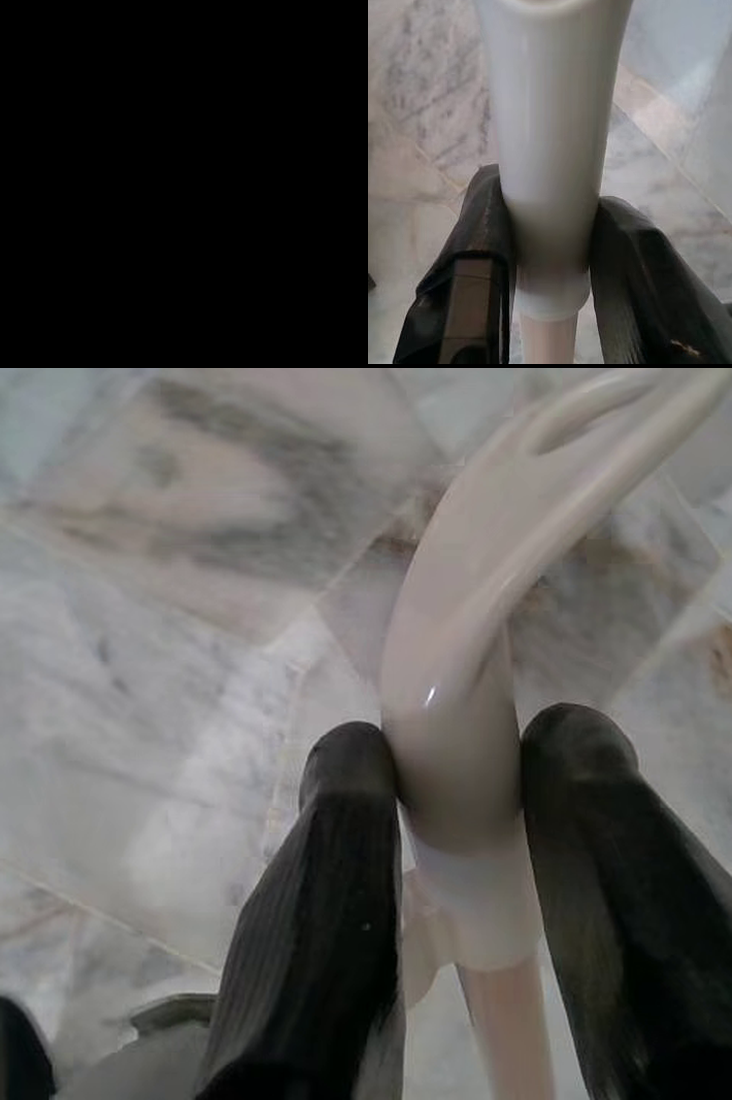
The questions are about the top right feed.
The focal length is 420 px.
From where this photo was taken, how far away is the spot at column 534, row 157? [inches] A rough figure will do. roughly 3 inches
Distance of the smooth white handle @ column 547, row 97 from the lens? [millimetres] roughly 65 millimetres
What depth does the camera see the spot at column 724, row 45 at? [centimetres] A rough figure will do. roughly 65 centimetres
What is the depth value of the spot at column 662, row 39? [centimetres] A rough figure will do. roughly 66 centimetres
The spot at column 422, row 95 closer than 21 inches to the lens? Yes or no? no
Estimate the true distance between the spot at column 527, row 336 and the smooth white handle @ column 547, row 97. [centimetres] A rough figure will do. roughly 8 centimetres
